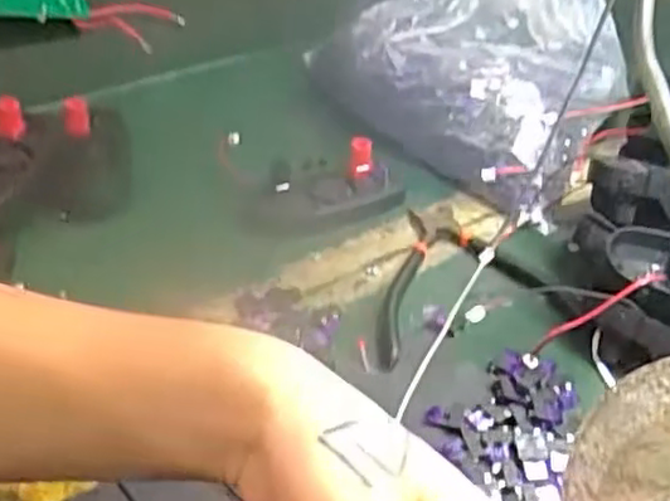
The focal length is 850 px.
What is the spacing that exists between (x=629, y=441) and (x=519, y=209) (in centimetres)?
29.0

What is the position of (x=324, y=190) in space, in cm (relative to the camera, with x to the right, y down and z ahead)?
(-0.7, -4.1, 58.6)

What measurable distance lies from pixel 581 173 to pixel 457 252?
0.100m

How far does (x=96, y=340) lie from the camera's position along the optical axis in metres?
0.325

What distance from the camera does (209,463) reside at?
316mm

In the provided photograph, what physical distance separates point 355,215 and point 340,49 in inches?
6.95

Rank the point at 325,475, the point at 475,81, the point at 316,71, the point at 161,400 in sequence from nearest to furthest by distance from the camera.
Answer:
the point at 325,475 < the point at 161,400 < the point at 475,81 < the point at 316,71

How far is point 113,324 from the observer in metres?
0.334

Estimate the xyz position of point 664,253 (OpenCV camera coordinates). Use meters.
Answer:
(0.193, 0.002, 0.482)

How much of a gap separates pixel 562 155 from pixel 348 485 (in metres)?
0.386

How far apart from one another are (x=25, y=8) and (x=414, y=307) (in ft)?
1.585

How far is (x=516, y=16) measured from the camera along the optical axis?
2.063ft

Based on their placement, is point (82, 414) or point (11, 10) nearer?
point (82, 414)

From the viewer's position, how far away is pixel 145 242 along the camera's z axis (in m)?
0.577

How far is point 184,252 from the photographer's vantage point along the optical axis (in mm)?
580

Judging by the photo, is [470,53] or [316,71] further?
[316,71]

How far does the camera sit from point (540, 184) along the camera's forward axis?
1.860 feet

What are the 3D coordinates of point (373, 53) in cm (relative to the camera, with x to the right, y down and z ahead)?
(2.9, -14.4, 62.2)

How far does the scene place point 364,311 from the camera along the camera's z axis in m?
0.506

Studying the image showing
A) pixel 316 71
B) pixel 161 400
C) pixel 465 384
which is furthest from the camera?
pixel 316 71

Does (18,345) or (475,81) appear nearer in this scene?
(18,345)

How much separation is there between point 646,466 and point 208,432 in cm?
17.1

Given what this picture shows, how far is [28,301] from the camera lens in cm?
34.7
